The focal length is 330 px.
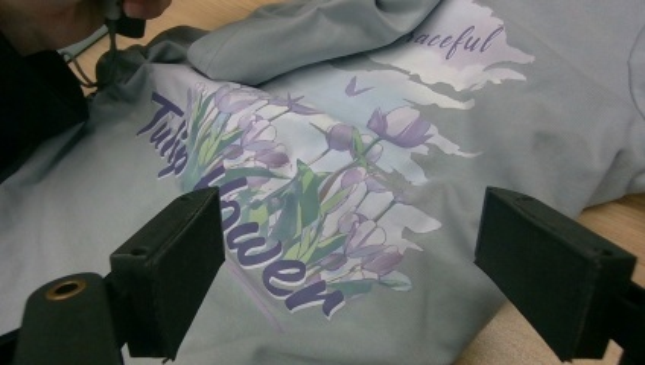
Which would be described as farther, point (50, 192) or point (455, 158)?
point (50, 192)

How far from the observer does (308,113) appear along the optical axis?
0.599ft

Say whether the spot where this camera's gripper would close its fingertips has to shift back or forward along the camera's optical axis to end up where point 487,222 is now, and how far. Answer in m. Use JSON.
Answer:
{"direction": "back", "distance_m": 0.020}

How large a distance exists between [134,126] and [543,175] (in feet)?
0.832

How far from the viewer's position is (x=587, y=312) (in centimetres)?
6.5

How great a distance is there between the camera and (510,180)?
151 mm

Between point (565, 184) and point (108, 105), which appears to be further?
point (108, 105)

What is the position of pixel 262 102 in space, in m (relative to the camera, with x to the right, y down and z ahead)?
(-0.034, -0.045, 0.187)

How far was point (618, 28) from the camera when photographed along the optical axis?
189mm

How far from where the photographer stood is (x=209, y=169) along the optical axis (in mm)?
182

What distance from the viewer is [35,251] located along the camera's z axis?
0.200 m

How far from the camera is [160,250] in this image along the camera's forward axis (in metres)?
0.067

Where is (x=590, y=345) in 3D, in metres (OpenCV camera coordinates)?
(0.055, 0.034, 0.067)

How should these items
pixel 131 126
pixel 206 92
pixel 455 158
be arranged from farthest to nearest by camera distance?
1. pixel 131 126
2. pixel 206 92
3. pixel 455 158

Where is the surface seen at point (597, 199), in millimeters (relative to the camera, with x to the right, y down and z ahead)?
(122, 8, 145)

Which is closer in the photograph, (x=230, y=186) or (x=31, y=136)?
(x=230, y=186)

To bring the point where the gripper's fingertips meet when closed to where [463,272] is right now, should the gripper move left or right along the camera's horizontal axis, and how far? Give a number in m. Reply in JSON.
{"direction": "right", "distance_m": 0.047}

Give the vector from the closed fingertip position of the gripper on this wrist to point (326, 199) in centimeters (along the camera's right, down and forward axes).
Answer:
(-0.7, 0.2, 4.7)

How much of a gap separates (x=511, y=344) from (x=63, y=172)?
0.948 ft

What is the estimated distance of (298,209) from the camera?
0.160m

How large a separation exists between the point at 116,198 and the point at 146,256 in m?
0.173

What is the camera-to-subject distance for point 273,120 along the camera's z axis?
179 mm

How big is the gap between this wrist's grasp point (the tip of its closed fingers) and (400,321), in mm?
56

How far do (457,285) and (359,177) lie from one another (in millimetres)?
65

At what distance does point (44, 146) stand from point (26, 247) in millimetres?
83

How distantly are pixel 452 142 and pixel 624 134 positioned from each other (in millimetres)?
71

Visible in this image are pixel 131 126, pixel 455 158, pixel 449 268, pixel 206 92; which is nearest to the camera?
pixel 449 268
